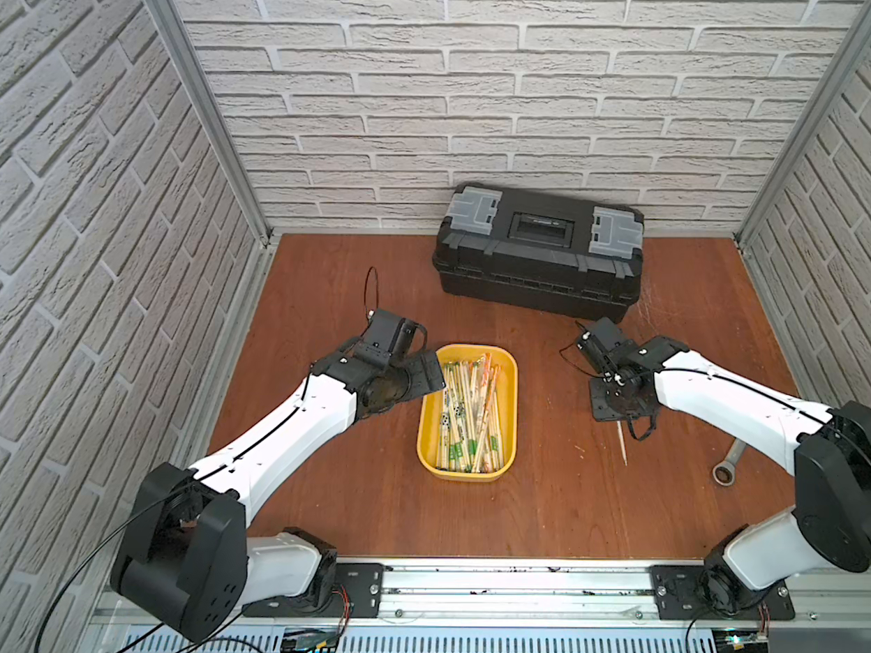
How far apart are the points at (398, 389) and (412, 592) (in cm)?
32.1
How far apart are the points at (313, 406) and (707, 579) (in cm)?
57.3
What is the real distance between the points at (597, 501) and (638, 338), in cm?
35.3
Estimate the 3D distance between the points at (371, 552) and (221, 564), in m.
0.43
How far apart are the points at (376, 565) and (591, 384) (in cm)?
43.5
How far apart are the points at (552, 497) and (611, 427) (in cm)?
17.1
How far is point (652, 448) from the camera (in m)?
0.90
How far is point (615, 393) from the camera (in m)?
0.71
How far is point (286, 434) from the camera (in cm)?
50.6
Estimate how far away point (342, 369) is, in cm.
60.9
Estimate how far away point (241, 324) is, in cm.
109.5
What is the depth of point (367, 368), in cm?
61.8
